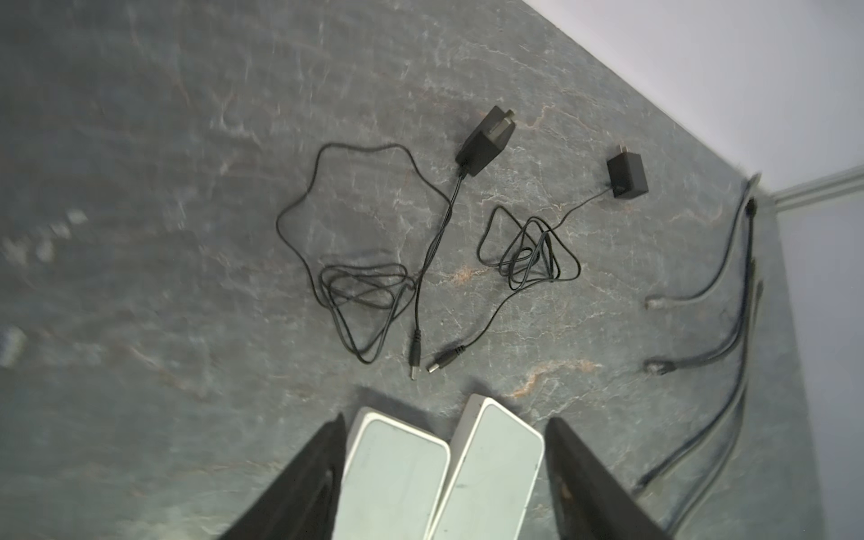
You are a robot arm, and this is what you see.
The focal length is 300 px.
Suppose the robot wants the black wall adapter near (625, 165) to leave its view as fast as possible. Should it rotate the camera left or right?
Left.
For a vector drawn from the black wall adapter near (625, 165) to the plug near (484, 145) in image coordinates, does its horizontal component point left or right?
Left.
